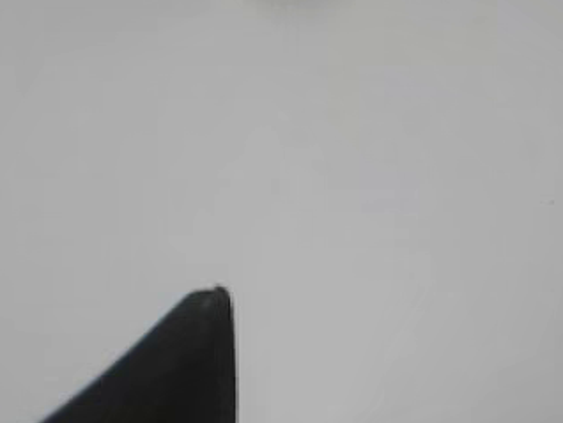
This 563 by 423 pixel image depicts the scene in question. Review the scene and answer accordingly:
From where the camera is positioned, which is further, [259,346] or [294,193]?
[294,193]

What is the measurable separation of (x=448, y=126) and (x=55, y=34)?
21.8cm

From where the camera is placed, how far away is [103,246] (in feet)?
1.338

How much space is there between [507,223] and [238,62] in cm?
16.4

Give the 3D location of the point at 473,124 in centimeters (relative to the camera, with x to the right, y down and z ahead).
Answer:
(9.3, -4.1, 41.2)

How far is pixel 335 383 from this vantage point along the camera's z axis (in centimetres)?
35.9

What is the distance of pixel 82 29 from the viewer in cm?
47.9

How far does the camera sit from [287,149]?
0.420 meters

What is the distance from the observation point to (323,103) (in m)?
0.431

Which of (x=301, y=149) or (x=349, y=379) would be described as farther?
(x=301, y=149)

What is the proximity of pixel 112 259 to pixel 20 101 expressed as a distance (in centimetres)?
11.1

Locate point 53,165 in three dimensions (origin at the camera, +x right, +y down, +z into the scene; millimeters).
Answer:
(-108, -23, 435)

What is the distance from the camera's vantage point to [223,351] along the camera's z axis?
0.383 feet

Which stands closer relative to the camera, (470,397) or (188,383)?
(188,383)

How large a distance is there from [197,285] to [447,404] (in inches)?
4.65

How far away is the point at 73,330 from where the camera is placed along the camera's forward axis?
388 mm

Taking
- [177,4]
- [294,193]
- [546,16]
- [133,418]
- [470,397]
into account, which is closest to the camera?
[133,418]

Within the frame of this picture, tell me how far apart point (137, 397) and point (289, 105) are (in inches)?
13.70

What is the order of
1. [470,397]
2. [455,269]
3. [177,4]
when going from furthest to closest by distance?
1. [177,4]
2. [455,269]
3. [470,397]

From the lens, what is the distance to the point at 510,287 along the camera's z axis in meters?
0.368

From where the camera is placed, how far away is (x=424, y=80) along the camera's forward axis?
1.411 ft

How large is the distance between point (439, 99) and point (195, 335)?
0.336m

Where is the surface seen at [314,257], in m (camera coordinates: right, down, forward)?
(0.015, 0.020, 0.389)
